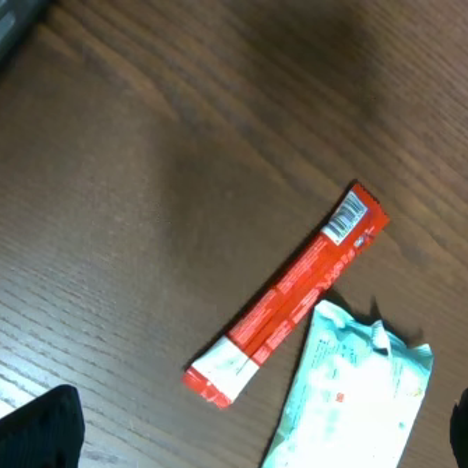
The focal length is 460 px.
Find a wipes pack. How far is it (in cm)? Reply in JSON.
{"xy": [362, 376], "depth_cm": 25.6}
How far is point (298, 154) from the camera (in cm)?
27.6
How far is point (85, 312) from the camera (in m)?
0.245
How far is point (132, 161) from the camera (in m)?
0.250
